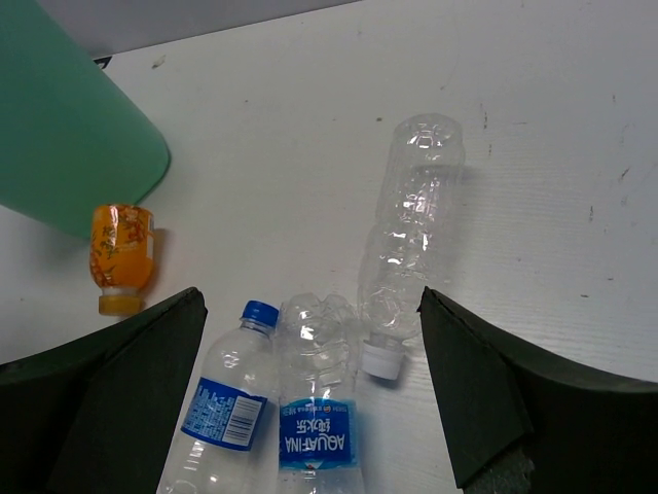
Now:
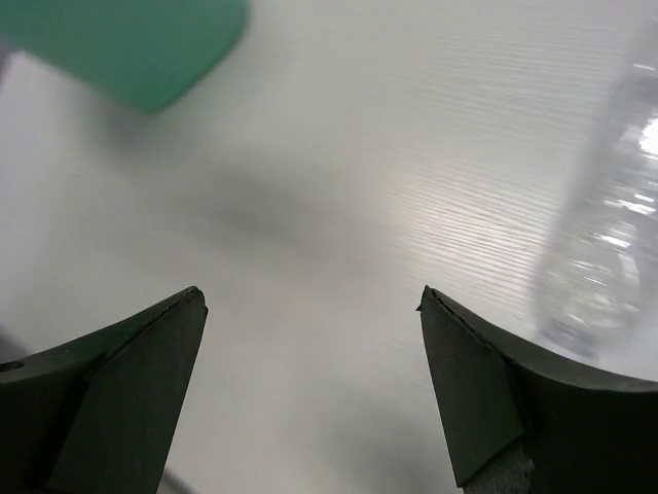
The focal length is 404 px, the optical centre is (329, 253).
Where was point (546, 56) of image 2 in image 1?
[363, 161]
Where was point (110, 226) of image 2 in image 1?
[45, 337]
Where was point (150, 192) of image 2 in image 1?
[83, 302]
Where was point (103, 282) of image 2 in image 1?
hidden
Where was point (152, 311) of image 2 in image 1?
on the gripper
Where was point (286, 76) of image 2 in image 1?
[193, 199]
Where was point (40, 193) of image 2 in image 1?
out of view
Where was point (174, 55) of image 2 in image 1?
[107, 193]
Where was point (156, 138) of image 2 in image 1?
hidden
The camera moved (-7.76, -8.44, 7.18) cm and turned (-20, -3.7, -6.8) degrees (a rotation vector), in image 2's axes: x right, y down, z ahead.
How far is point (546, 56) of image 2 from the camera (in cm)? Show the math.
Match in image 1: (363, 161)
Lens distortion: small
Corrected for the turn = (363, 161) rotated by (20, 3.7, 6.8) degrees = (419, -1)
Shift in x = 419 - 546 = -127 px
Pixels from centre = 419 - 329 = 90 px
Depth = (focal length * move right - pixels from centre * move ahead) / shift = (404 * (-7.76) - 90 * 7.18) / (-127) = (-3135.04 - 646.2) / (-127) = -3781.24 / (-127) = 29.8 cm
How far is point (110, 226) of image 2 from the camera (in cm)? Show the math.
Match in image 1: (45, 337)
Lens distortion: small
Corrected for the turn = (45, 337) rotated by (20, 3.7, 6.8) degrees = (82, 163)
Shift in y = 163 - 226 = -63 px
Pixels from centre = 163 - 253 = -90 px
Depth = (focal length * move down - pixels from centre * move ahead) / shift = (404 * (-8.44) - (-90) * 7.18) / (-63) = (-3409.76 - (-646.2)) / (-63) = -2763.56 / (-63) = 43.9 cm
